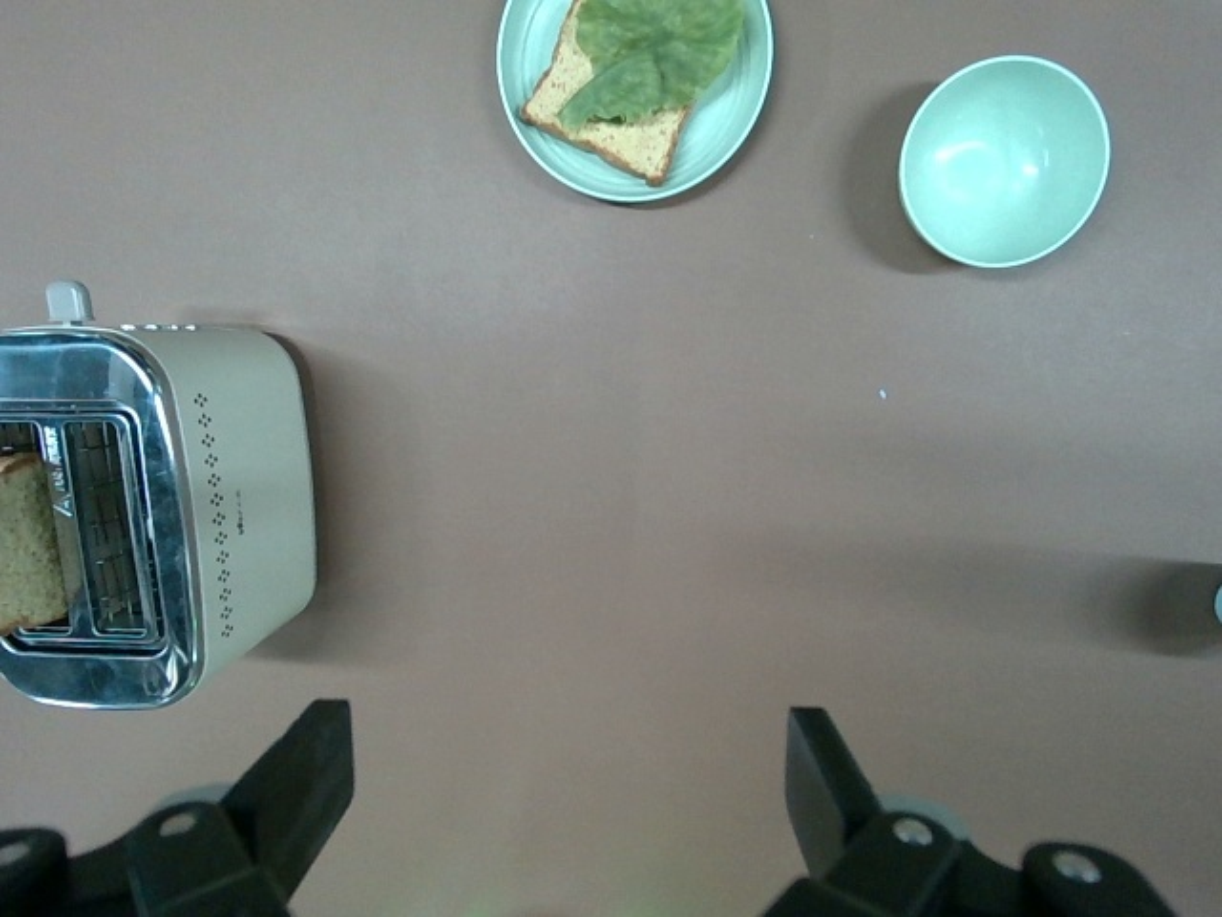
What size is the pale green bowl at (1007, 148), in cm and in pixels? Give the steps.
Actual span ≈ 13.5 cm
Opposite edges: (1004, 58), (1004, 266)
Span in pixels = 266 - 58 = 208 px
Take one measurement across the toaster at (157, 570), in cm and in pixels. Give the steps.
Actual span ≈ 25.7 cm
Opposite edges: (157, 325), (157, 705)
Span in pixels = 705 - 325 = 380 px
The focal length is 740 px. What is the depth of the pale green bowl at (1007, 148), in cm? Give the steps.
Depth = focal length × actual span / span in pixels = 740 × 13.5 / 208 = 48.0 cm
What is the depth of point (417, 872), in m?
0.70
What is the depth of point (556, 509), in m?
0.62
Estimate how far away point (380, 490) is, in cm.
63.2
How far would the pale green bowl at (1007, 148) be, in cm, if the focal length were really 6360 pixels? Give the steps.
Depth = focal length × actual span / span in pixels = 6360 × 13.5 / 208 = 412.8 cm
